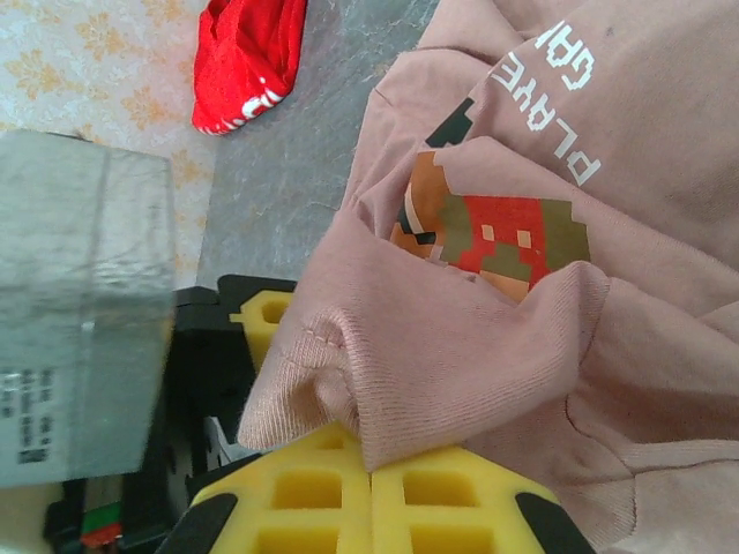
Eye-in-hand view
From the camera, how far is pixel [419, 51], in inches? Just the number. 10.5
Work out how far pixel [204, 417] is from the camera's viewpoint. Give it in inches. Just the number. 5.6
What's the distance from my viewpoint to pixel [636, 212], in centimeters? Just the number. 14.6
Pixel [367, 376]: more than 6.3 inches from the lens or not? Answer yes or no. No
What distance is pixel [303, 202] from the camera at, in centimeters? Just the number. 40.9
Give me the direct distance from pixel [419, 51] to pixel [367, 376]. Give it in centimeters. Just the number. 24.4
